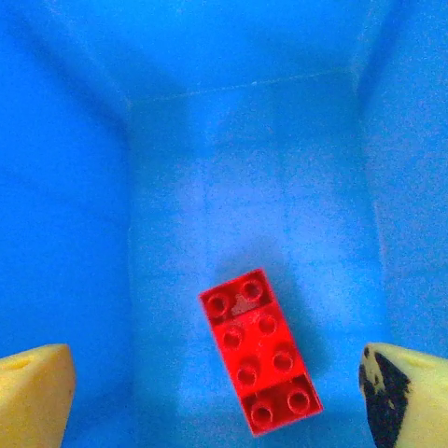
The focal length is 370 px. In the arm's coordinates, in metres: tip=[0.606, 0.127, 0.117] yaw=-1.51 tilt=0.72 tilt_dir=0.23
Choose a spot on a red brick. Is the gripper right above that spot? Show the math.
Red brick: pixel (261, 358)
Spot straight below the gripper: (239, 346)
Error right in the picture ≈ 0.010 m
Error up in the picture ≈ -0.006 m
Picture right, in the arm's axes = (cos(yaw), sin(yaw)) = (cos(-1.51), sin(-1.51)) = (0.061, -0.998)
Picture up, in the arm's axes = (-sin(yaw), cos(yaw)) = (0.998, 0.061)
Move = error right × picture right + error up × picture up = 0.010 × (0.061, -0.998) + (-0.006) × (0.998, 0.061) = (-0.005, -0.010) m
New position = tip + move = (0.606, 0.127) + (-0.005, -0.010) = (0.601, 0.117) m
Distance to move = √((-0.005)² + (-0.010)²) = 0.011 m
Lined up (within 0.02 m)? 0.011 < 0.02, so yes
